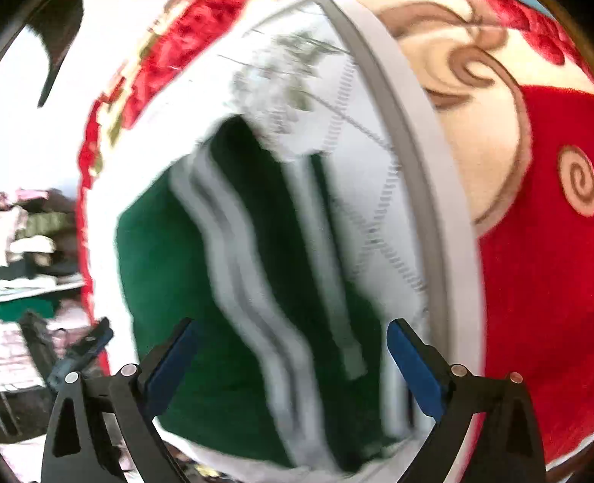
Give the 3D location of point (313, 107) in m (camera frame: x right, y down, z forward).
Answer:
(0.016, -0.130, 0.198)

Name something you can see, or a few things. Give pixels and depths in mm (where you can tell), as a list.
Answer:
- red flowered blanket (542, 261)
- striped green garment (203, 299)
- white quilted cover (374, 178): 176 mm

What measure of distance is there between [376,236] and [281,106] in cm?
16.3

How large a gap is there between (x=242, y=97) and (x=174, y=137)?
0.454 ft

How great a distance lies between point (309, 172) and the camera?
0.658 feet

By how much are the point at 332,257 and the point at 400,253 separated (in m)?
0.056

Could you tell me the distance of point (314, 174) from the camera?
7.80 inches

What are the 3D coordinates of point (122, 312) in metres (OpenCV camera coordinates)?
(-0.396, 0.154, 0.401)

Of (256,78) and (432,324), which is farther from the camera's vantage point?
(256,78)

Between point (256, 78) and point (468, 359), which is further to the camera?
point (256, 78)

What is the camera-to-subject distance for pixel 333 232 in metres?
0.191

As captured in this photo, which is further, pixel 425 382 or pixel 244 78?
pixel 244 78

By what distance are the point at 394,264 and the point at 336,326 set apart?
71mm

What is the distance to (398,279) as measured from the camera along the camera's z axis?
0.166 metres

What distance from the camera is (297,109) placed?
0.205m

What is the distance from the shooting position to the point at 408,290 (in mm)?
162

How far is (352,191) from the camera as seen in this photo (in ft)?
0.604

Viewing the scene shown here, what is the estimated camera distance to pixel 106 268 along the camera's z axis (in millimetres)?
453
